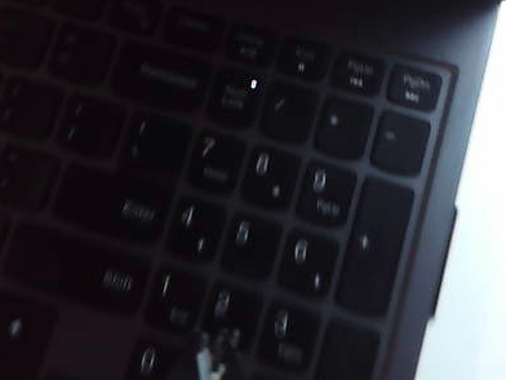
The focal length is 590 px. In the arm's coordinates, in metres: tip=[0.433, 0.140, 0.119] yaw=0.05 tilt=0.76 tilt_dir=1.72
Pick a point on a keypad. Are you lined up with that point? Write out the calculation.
Keypad: at (267, 237)
Spot straight below the gripper: (249, 292)
Error right in the picture: about 0.005 m
Error up in the picture: about 0.014 m
Picture right, in the arm's axes = (cos(yaw), sin(yaw)) = (cos(0.05), sin(0.05)) = (0.999, 0.050)
Picture up, in the arm's axes = (-sin(yaw), cos(yaw)) = (-0.050, 0.999)
Move = error right * picture right + error up * picture up = 0.005 * (0.999, 0.050) + 0.014 * (-0.050, 0.999) = (0.004, 0.014) m
Target = tip + move = (0.433, 0.140) + (0.004, 0.014) = (0.437, 0.154) m
Distance to move = sqrt(0.004^2 + 0.014^2) = 0.015 m
Lined up (within 0.02 m)? 0.015 < 0.02, so yes
